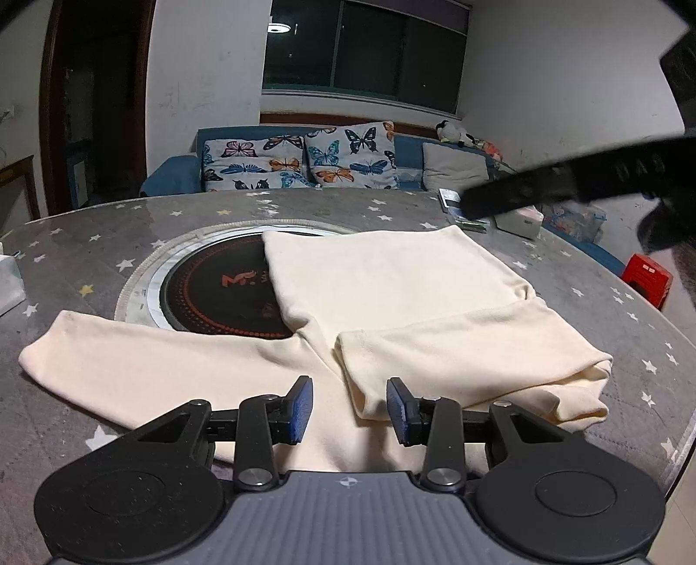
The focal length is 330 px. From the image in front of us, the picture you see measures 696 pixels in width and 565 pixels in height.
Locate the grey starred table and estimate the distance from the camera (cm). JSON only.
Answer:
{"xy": [109, 235], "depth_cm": 36.3}

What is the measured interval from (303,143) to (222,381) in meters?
1.971

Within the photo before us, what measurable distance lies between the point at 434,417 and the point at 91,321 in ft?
0.859

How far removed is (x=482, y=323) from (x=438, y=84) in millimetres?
3436

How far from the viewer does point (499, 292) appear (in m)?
0.326

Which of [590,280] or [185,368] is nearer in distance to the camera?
[185,368]

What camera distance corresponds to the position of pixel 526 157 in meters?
2.233

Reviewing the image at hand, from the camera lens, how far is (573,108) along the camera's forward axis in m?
1.647

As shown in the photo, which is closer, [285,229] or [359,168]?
[285,229]

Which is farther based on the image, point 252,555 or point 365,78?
point 365,78

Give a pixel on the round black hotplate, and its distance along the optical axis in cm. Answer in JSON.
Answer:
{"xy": [218, 287], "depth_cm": 29.1}

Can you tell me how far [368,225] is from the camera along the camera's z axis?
460 mm

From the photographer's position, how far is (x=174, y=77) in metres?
1.427

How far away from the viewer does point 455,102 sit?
2.851m

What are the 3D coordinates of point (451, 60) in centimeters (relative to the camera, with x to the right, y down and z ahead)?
(106.9, -256.9, 254.0)

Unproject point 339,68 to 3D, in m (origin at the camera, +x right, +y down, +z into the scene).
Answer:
(-0.094, -2.142, 2.352)

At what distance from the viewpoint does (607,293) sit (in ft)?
1.275

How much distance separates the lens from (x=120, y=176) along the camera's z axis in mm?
2752

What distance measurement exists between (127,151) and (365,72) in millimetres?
2661
